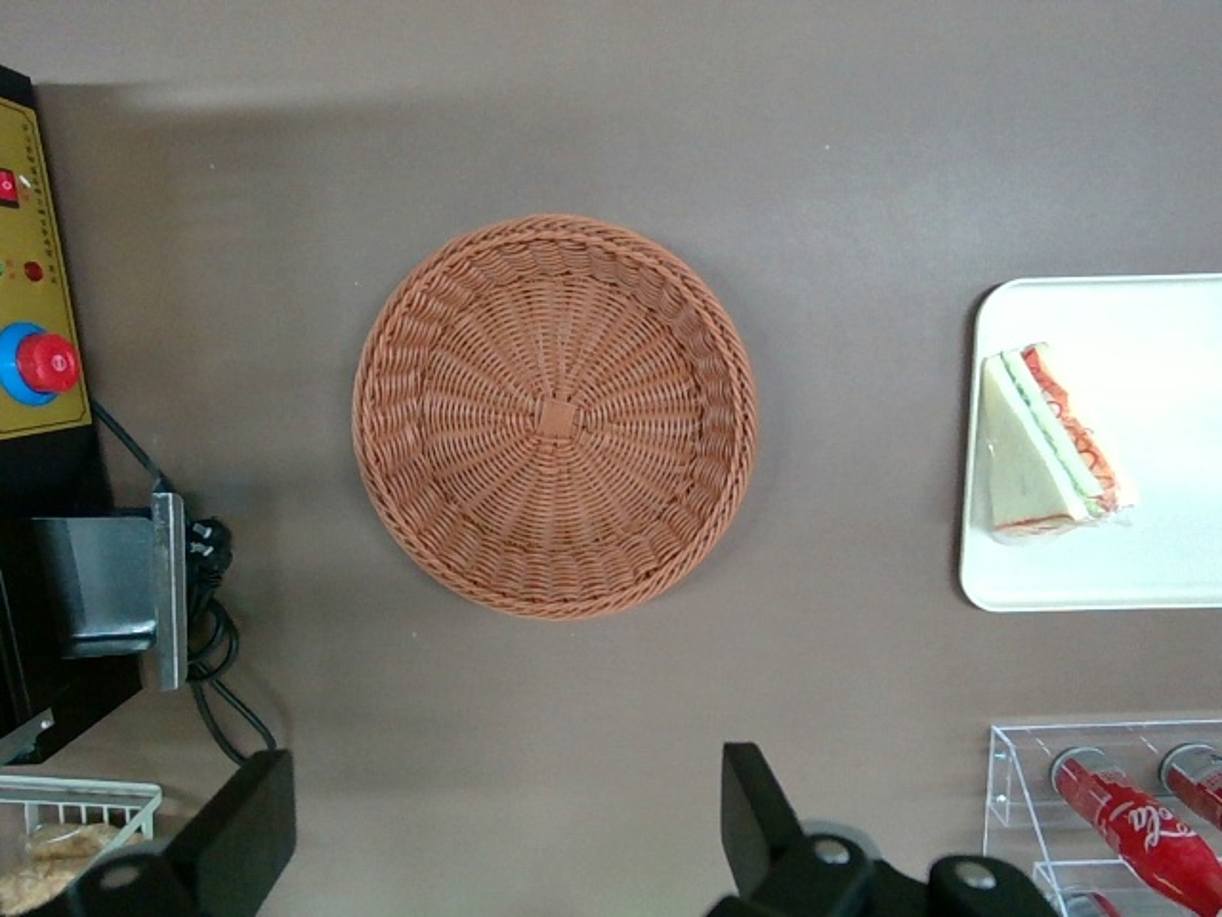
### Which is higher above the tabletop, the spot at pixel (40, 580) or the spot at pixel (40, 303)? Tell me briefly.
The spot at pixel (40, 580) is higher.

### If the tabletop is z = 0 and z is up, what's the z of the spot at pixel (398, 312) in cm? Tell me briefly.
It's 4.9 cm up.

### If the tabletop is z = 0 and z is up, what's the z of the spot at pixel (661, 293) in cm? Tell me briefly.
It's 3.1 cm up.

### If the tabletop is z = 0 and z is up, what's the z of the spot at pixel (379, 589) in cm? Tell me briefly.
It's 0.0 cm up.

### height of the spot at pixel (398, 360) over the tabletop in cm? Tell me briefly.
It's 3.2 cm up.

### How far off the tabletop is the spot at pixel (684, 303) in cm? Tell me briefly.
Its height is 4.1 cm.

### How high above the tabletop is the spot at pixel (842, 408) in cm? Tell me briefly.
It's 0.0 cm up.

